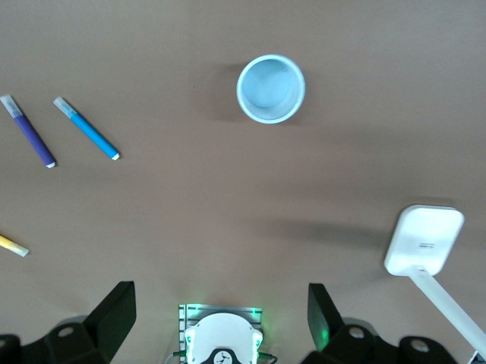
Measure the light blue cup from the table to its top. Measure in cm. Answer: 9.2
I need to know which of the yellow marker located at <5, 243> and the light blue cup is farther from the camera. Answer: yellow marker
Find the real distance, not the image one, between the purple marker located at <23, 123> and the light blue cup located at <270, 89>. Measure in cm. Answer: 42.4
